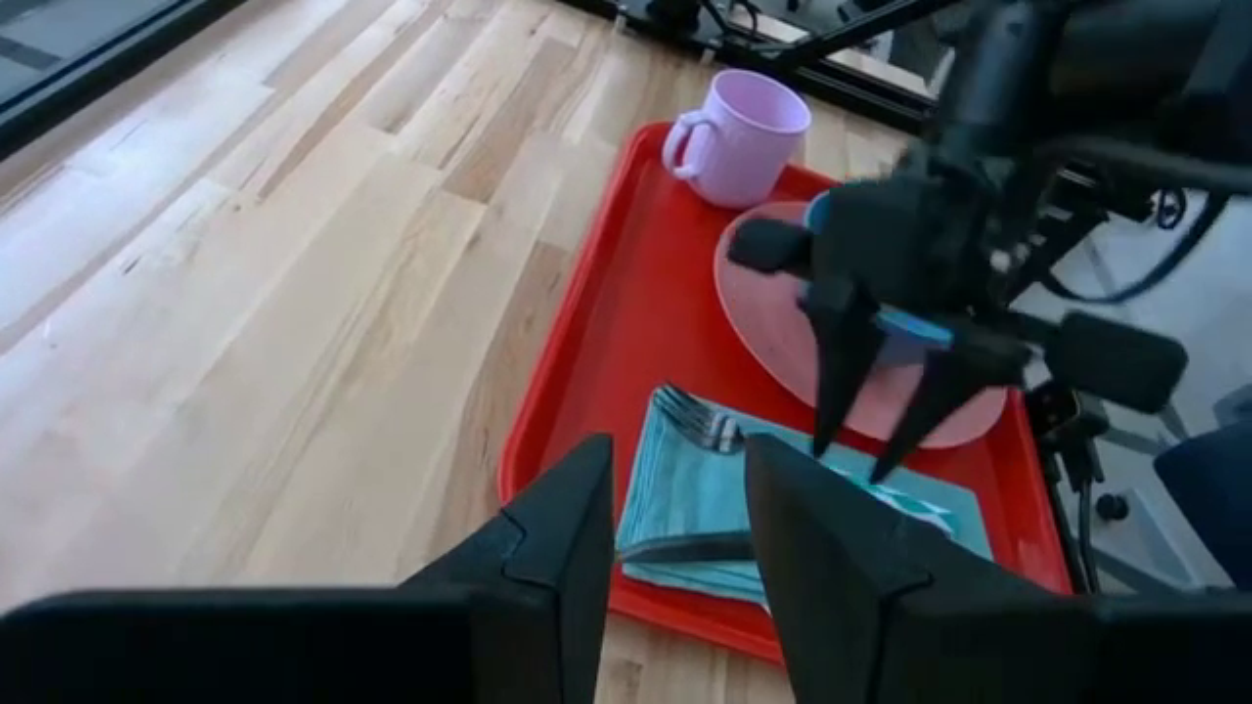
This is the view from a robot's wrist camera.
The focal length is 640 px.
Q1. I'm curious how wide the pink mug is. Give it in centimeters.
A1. Close to 9.0 centimetres.

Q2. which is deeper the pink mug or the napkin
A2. It's the pink mug.

